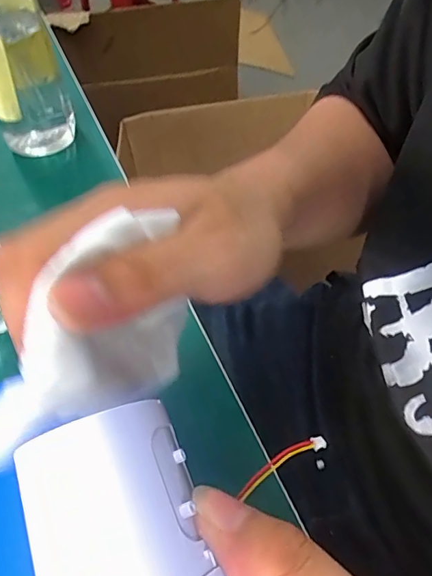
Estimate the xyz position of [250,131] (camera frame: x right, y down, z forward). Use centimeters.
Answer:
(8.2, -37.3, 108.4)

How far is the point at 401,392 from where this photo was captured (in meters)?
0.290

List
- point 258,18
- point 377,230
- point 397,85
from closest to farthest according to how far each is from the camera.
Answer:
point 397,85 < point 377,230 < point 258,18

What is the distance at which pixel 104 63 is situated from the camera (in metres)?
1.030

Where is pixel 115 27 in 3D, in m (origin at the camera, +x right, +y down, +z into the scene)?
(-0.213, -0.554, 0.955)

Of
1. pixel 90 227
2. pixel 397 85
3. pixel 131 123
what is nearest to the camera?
pixel 90 227

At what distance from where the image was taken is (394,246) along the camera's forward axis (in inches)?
12.70

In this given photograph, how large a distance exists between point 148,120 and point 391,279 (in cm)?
81.8

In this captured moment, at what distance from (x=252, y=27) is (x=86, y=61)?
1762mm

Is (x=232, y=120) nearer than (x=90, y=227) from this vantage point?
No

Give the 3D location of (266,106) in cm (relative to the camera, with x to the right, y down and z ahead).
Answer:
(11.9, -42.6, 107.1)

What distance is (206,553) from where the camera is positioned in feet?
0.446

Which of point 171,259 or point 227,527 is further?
point 171,259

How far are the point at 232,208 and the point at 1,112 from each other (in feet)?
1.086

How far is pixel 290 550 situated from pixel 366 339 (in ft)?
0.809

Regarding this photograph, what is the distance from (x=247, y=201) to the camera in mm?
200

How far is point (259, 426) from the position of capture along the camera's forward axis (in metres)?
0.414

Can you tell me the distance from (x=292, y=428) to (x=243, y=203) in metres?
0.280

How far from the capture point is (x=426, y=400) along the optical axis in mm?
284

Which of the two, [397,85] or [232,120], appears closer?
[397,85]

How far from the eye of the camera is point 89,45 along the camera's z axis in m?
0.962

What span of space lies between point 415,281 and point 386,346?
4.7cm

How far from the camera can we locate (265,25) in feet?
7.957
